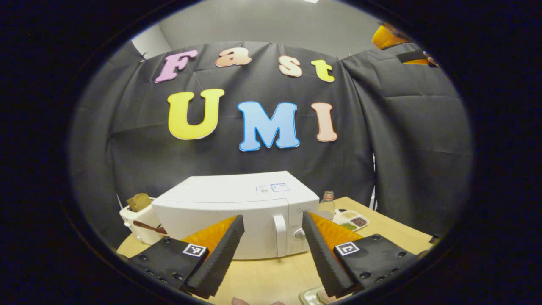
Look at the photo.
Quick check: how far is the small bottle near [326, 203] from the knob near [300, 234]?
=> 13 centimeters
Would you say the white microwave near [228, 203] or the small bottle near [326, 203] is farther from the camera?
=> the small bottle
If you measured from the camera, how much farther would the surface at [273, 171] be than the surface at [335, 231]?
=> 69 centimeters
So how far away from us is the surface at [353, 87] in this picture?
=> 92 centimeters
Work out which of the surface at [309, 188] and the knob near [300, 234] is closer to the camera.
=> the knob near [300, 234]
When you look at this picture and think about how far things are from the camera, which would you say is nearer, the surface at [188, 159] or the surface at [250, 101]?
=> the surface at [188, 159]
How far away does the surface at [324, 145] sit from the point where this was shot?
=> 87 centimeters
